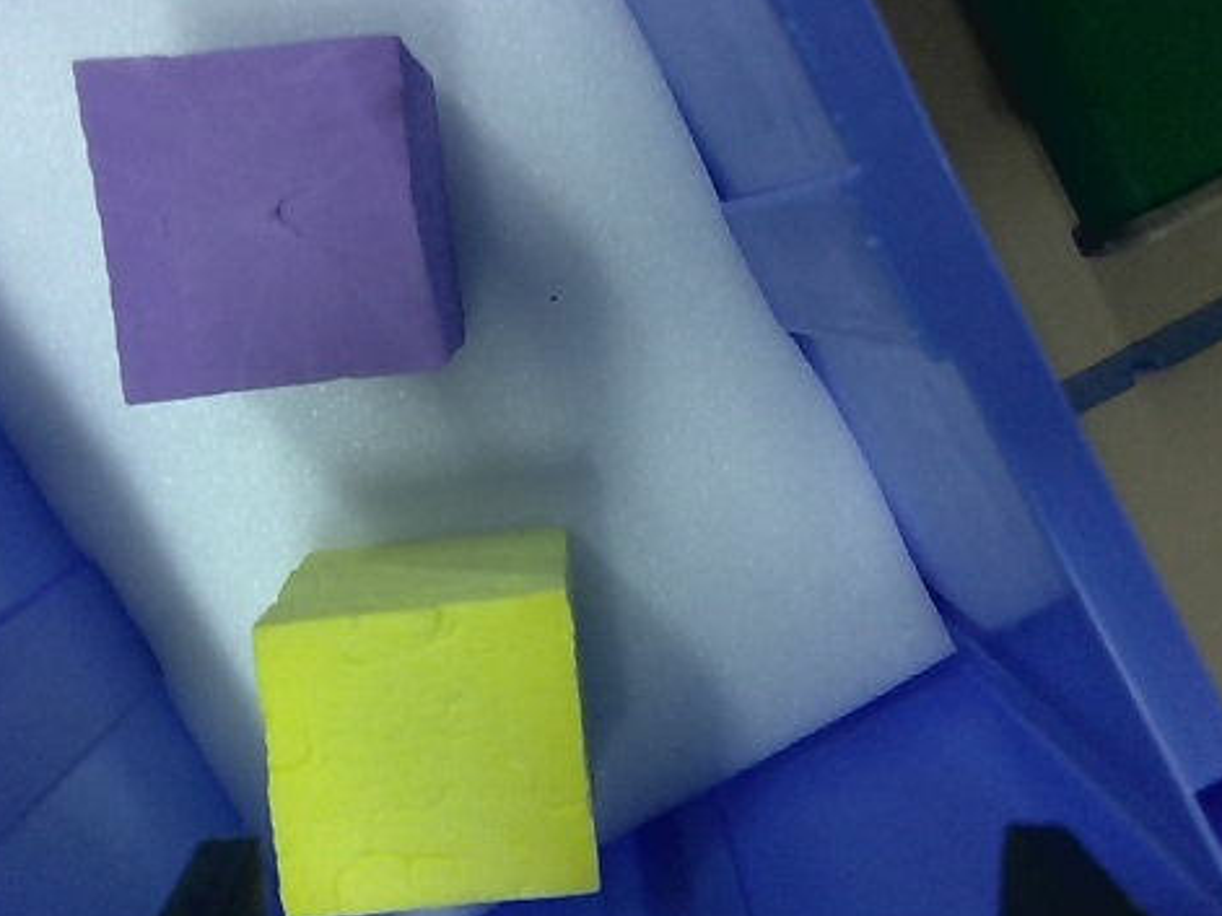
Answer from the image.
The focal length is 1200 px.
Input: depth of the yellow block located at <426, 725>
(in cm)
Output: It's roughly 22.3 centimeters from the lens.
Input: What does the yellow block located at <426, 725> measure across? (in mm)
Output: Close to 60 millimeters.
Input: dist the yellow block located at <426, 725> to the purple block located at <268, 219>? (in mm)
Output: Somewhere around 96 millimeters.
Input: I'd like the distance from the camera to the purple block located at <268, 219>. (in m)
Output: I'd estimate 0.209 meters.
